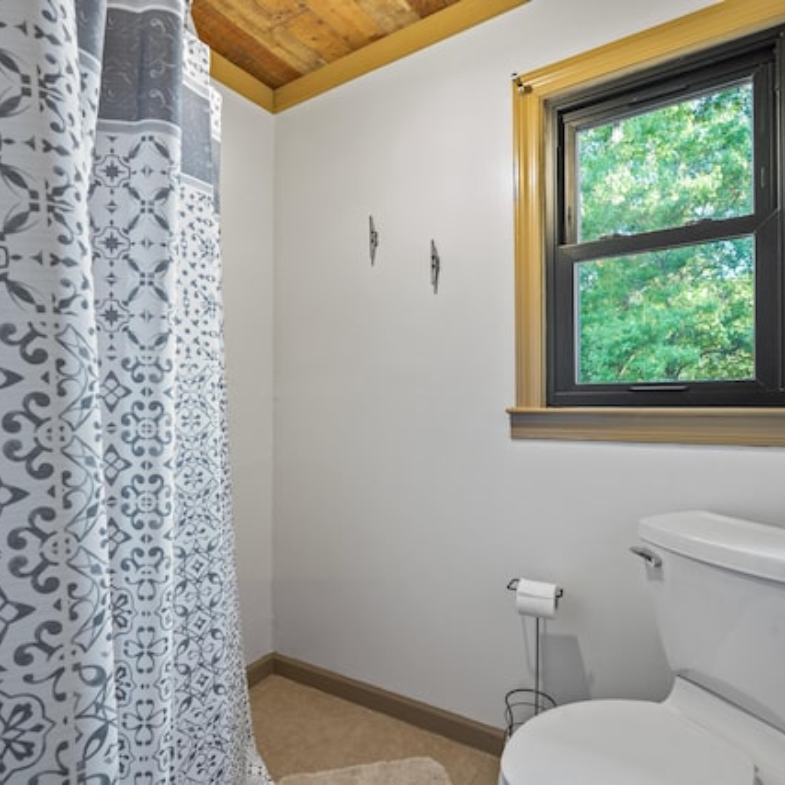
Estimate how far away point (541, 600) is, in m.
1.42
